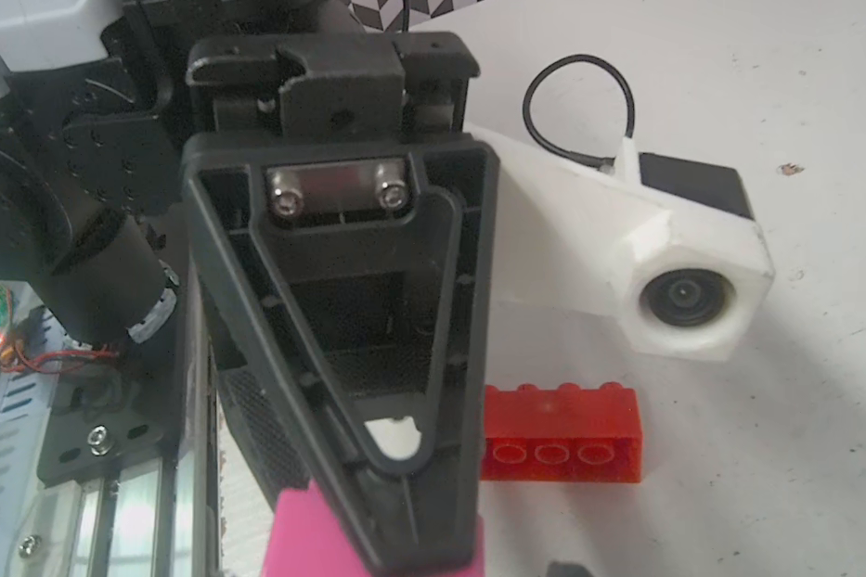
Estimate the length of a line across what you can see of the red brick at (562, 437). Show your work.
Real size ≈ 3.5 cm
Opposite edges: (561, 481), (564, 384)
Size in pixels = sqrt((564 - 561)^2 + (481 - 384)^2) = 97 px
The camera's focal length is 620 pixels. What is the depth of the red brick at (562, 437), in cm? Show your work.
Depth = focal length * real size / size in pixels = 620 * 3.5 / 97 = 22.4 cm
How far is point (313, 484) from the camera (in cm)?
9.8
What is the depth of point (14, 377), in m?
0.344
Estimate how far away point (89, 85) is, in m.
0.212
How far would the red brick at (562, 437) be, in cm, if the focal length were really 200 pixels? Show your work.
Depth = focal length * real size / size in pixels = 200 * 3.5 / 97 = 7.2 cm
